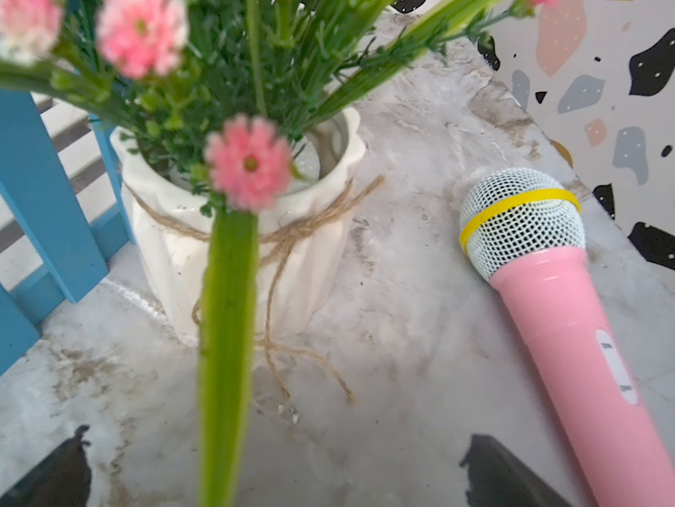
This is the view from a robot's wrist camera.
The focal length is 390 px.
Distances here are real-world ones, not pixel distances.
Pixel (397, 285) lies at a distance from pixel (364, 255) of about 2.2 cm.
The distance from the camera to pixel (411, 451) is 16.0 cm.
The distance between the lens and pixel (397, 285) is 20.3 cm.
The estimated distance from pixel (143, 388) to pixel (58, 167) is 8.4 cm.
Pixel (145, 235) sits 12.0 cm from the camera.
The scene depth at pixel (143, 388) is 14.7 cm.
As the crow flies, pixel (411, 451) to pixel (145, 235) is 12.5 cm.
